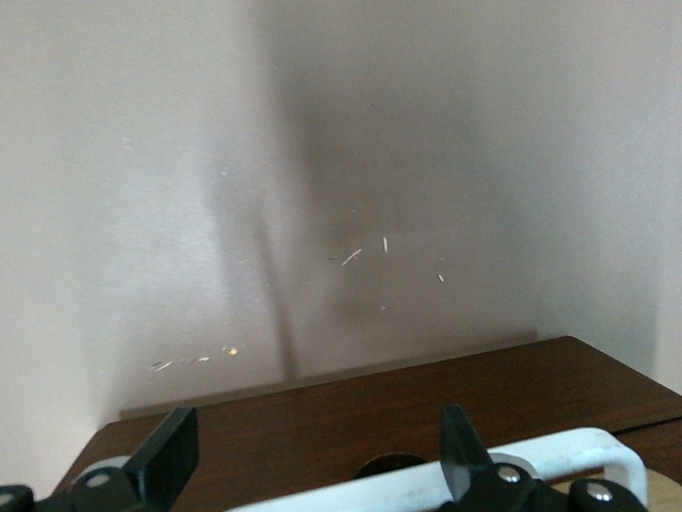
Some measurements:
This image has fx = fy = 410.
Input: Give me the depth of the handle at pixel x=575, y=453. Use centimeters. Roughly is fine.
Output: About 16 cm
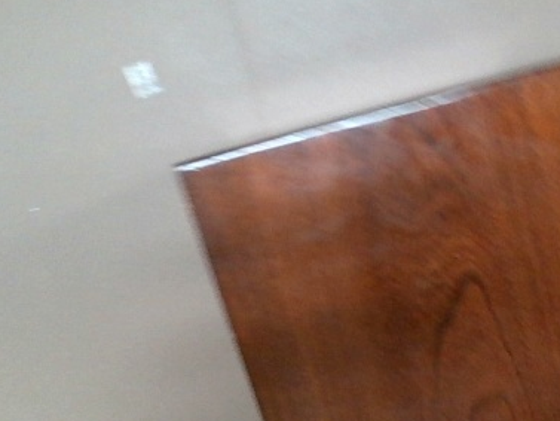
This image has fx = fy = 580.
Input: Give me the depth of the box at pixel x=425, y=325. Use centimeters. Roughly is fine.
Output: About 36 cm
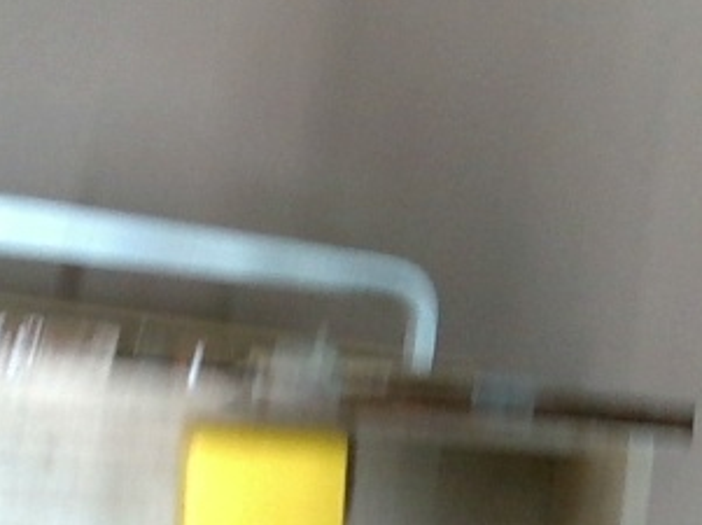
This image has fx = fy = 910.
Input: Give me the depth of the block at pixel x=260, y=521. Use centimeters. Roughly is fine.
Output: About 30 cm
